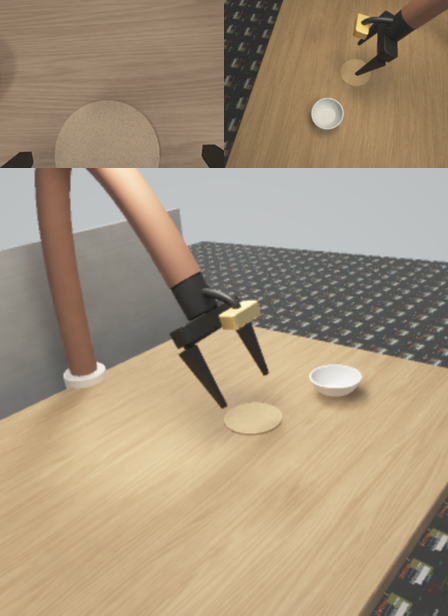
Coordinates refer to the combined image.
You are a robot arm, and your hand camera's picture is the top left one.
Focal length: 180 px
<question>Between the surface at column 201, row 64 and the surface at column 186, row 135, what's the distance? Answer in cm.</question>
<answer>Best guess: 8 centimetres.</answer>
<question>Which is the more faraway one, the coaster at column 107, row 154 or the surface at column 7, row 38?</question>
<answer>The surface at column 7, row 38, I'd say.</answer>
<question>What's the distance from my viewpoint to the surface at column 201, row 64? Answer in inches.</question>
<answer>Estimated at 8 inches.</answer>
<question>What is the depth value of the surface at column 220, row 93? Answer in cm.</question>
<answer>Somewhere near 18 centimetres.</answer>
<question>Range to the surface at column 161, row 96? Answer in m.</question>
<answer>Roughly 0.19 metres.</answer>
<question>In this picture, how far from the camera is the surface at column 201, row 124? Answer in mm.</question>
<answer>I'd estimate 176 millimetres.</answer>
